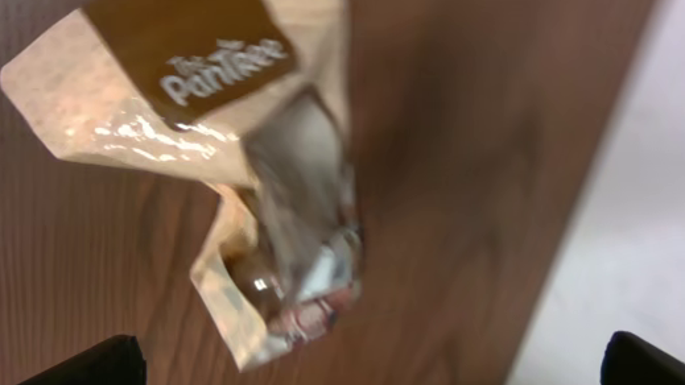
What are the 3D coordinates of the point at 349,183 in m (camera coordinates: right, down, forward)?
(0.004, -0.005, 0.268)

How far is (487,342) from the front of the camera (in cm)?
39.5

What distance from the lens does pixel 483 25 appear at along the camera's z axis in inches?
10.51

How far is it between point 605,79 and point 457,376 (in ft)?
0.936

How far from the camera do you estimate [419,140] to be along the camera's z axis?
0.280m

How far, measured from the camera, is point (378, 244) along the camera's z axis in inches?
11.73

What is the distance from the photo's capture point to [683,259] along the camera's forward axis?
303mm

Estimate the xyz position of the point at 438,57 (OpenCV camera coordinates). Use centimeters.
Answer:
(5.9, -8.2, 26.3)

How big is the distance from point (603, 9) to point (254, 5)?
25.2cm

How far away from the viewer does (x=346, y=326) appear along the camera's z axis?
12.44 inches

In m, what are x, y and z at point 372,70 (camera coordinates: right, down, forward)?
(0.017, -0.070, 0.249)

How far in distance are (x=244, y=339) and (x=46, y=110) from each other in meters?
0.129

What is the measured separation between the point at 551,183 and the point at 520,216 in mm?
36

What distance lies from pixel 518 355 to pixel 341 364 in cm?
20.6

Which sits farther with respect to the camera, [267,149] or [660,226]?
[660,226]

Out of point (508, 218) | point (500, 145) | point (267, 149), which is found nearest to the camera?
point (267, 149)

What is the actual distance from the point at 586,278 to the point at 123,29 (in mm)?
384

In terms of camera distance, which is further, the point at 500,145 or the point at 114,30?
the point at 500,145

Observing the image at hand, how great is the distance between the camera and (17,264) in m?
0.210

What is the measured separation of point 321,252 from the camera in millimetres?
235

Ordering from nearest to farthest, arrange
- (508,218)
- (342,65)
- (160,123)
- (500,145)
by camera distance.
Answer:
(160,123) < (342,65) < (500,145) < (508,218)

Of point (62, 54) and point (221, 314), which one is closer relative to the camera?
point (62, 54)

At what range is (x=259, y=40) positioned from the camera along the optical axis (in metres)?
0.188
